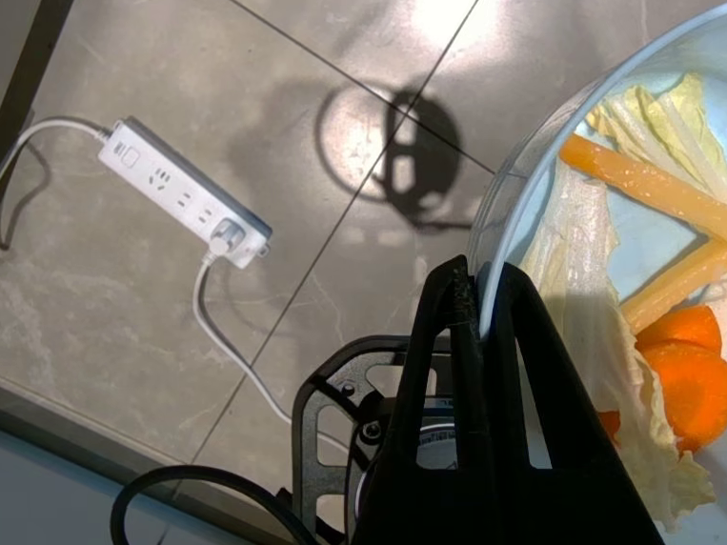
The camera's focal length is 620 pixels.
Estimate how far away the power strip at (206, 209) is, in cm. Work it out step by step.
True size ≈ 21.7 cm
Opposite edges: (111, 134), (263, 255)
Apparent size = sqrt((263 - 111)^2 + (255 - 134)^2) = 194 px
Distance = focal length * true size / apparent size = 620 * 21.7 / 194 = 69.4 cm
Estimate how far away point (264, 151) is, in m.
0.746
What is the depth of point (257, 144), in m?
0.742
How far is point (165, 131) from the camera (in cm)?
73.3
